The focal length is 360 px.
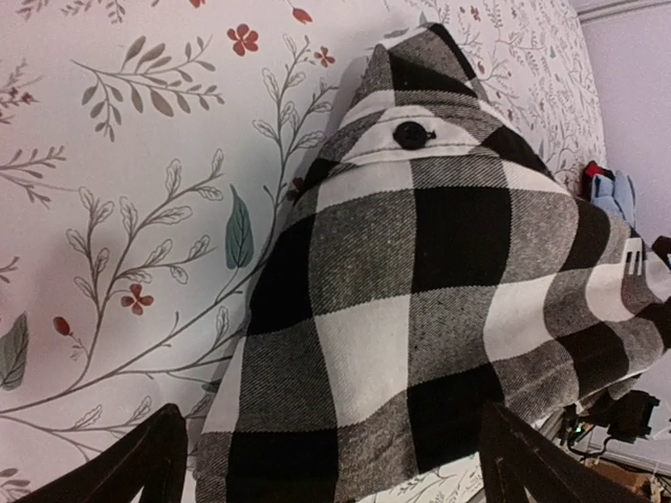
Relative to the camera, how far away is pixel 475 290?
0.449 feet

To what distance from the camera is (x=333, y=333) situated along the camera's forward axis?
0.415ft

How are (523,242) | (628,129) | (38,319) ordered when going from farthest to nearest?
1. (628,129)
2. (523,242)
3. (38,319)

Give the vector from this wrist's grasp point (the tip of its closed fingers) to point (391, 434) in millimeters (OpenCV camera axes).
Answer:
(23, 23, 33)

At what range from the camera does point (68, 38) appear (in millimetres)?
100

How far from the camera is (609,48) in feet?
1.71

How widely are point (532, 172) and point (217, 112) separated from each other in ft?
0.46

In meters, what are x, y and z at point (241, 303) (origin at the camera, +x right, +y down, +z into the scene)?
(-0.039, 0.025, 0.151)

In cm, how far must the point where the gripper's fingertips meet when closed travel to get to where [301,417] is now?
3.4

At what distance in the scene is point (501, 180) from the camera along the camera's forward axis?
133 millimetres

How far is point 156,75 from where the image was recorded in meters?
0.12

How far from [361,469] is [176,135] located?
0.493 ft

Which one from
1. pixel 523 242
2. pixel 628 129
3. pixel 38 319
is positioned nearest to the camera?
pixel 38 319

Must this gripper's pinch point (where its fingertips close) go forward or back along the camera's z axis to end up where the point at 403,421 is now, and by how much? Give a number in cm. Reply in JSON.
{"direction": "forward", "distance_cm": 3.7}

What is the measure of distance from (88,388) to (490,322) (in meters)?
0.17

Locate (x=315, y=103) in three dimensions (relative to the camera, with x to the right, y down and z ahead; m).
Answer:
(-0.009, -0.072, 0.169)

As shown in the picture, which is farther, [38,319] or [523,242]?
[523,242]

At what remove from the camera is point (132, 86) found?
0.12 meters

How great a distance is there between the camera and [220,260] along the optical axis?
14.5cm

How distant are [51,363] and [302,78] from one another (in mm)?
170

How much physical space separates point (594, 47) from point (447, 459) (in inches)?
33.39

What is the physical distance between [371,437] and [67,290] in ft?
0.42

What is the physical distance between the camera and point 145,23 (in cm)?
11.8

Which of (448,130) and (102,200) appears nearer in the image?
(102,200)

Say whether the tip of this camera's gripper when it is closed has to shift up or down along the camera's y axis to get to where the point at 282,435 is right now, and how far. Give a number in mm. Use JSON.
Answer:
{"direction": "down", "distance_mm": 20}

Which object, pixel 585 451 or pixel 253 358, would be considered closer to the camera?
pixel 253 358

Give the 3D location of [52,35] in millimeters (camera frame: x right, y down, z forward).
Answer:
(-112, -85, 96)
